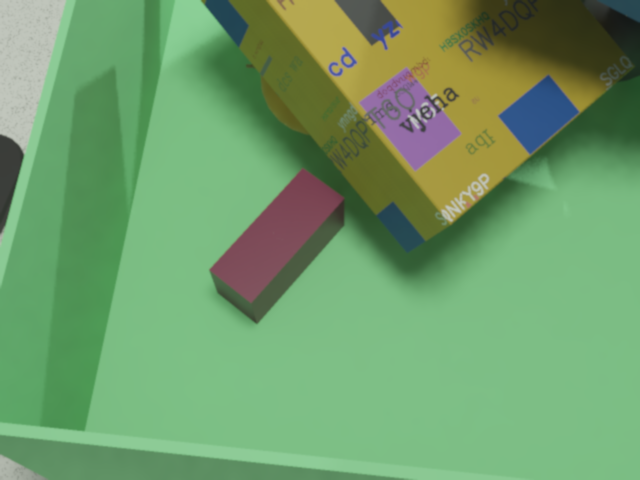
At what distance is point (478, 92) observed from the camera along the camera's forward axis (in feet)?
1.64

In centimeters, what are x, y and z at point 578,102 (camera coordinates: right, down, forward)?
(14.6, -7.7, 51.6)

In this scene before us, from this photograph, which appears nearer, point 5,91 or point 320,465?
point 320,465

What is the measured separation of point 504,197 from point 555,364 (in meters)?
0.11

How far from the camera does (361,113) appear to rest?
47.5 cm

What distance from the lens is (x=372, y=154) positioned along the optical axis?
1.609 ft

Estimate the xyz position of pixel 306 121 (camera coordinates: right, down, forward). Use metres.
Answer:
(-0.008, -0.068, 0.525)

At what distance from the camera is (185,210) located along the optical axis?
600 millimetres

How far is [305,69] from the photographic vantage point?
489 mm

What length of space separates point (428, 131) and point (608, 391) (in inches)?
7.77

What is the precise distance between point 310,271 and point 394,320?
62 millimetres

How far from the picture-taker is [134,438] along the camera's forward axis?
0.38 m

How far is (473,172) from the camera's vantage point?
0.48 m

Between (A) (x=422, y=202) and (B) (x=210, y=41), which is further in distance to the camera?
(B) (x=210, y=41)

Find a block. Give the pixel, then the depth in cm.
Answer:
[279, 245], 54.4 cm

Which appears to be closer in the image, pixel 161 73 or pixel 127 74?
pixel 127 74

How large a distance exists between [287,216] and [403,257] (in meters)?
0.08

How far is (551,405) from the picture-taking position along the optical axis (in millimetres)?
544
